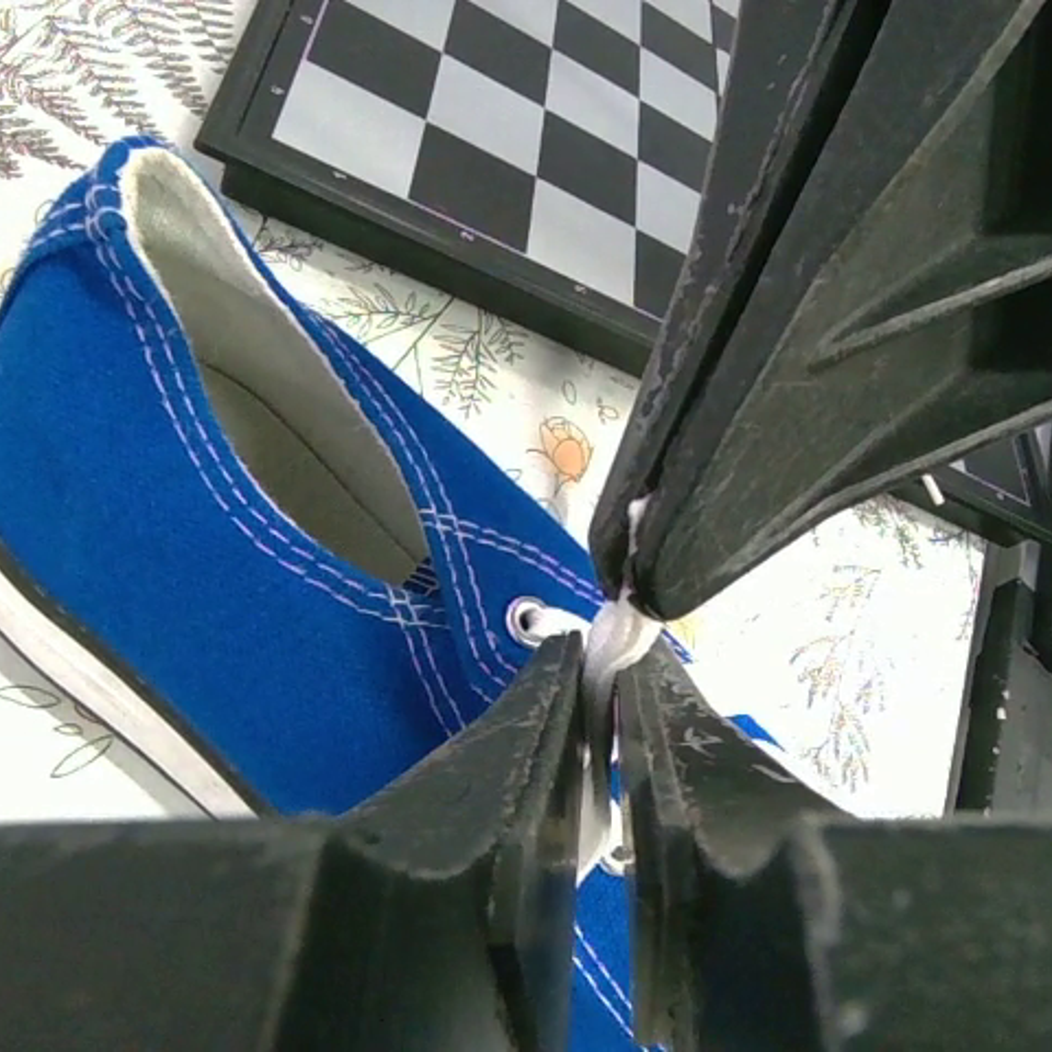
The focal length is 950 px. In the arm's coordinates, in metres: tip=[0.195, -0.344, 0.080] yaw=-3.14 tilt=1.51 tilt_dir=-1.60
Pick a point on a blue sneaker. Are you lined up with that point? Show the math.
Blue sneaker: at (246, 546)
Spot straight below the gripper: (602, 654)
Offset right in the picture ≈ -0.054 m
Offset up in the picture ≈ 0.008 m
Picture right, in the arm's axes = (cos(yaw), sin(yaw)) = (cos(-3.14), sin(-3.14)) = (-1.000, -0.002)
Picture up, in the arm's axes = (-sin(yaw), cos(yaw)) = (0.002, -1.000)
Move = offset right × picture right + offset up × picture up = -0.054 × (-1.000, -0.002) + 0.008 × (0.002, -1.000) = (0.054, -0.008) m
Target = tip + move = (0.195, -0.344) + (0.054, -0.008) = (0.249, -0.352) m
Distance to move = √(0.054² + (-0.008)²) = 0.055 m
Lined up (within 0.02 m)? 0.055 ≥ 0.02, so no
